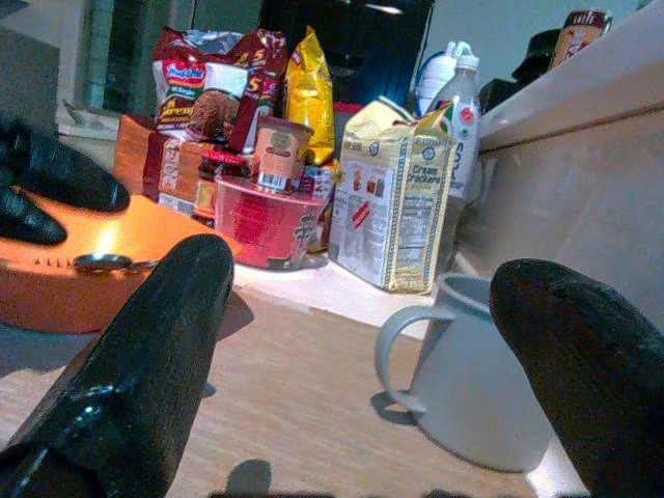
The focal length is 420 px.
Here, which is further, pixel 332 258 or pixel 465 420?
pixel 332 258

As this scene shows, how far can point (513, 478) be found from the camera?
0.204 meters

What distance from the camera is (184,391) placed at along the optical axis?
69 mm

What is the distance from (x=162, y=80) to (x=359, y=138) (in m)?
0.301

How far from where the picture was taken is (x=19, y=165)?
16.3 cm

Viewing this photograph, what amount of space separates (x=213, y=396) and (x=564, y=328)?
18.5 centimetres

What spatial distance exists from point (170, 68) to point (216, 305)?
593 mm

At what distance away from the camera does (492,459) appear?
0.673ft

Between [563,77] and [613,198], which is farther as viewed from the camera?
[563,77]

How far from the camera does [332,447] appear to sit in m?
0.198

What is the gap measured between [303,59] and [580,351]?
56.6cm

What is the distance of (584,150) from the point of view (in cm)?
30.6

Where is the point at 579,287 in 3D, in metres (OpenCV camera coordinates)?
(0.046, 0.008, 0.079)

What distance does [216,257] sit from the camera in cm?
8.8

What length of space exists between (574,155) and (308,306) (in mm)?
250

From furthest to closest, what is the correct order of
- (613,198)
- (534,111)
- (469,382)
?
(534,111) → (613,198) → (469,382)

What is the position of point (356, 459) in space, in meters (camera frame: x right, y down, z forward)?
(0.010, 0.100, 0.194)

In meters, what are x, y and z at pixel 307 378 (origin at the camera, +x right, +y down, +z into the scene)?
(-0.016, 0.082, 0.254)

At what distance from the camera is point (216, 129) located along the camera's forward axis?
58.8 cm

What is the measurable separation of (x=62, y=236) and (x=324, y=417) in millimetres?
156

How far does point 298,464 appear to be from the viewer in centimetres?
18.3

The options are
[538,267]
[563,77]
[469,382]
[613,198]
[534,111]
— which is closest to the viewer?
[538,267]

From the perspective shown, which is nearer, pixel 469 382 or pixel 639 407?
pixel 639 407
